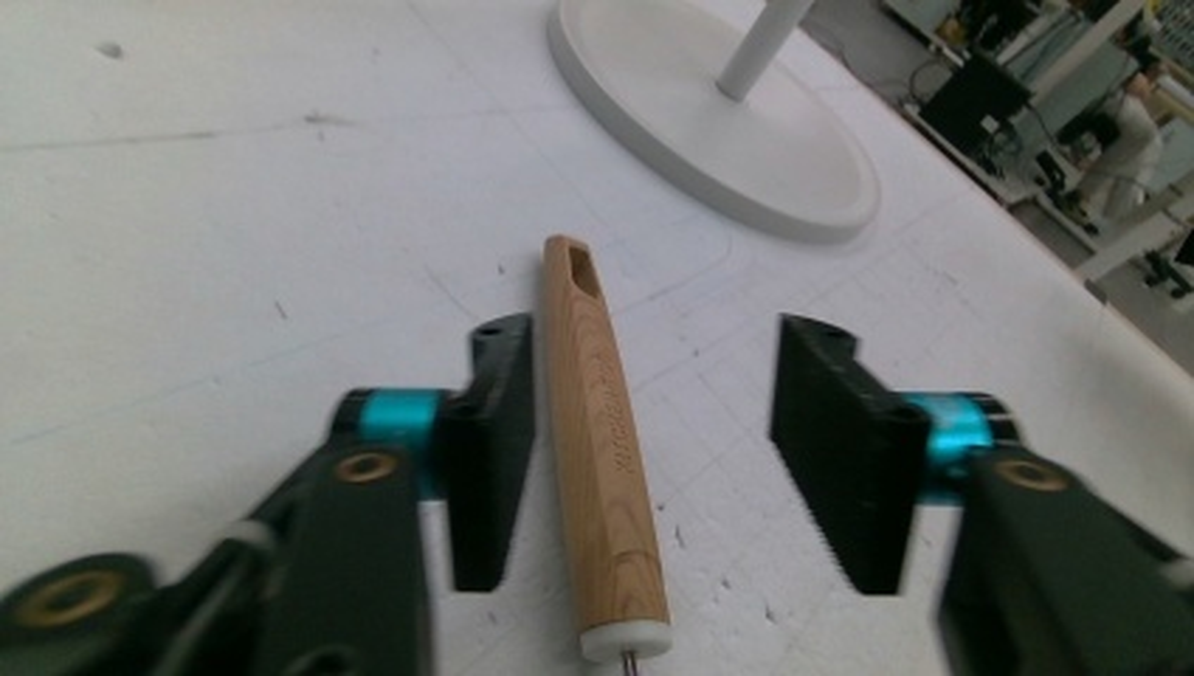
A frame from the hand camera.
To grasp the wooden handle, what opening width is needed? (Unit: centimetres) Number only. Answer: 1.9
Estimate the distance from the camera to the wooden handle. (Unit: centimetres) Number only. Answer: 13.0
